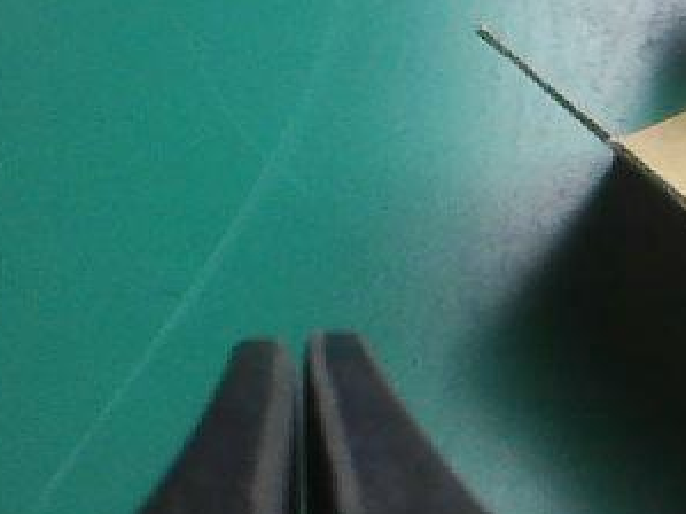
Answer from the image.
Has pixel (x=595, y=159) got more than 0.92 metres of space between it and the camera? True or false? False.
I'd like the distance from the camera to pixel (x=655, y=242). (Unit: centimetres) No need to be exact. Around 36 centimetres.
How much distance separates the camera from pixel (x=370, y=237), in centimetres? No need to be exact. Around 37 centimetres.
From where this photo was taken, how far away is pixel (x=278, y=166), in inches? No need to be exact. Around 15 inches.
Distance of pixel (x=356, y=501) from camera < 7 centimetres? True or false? False.
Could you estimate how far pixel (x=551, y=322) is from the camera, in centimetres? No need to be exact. Around 34 centimetres.
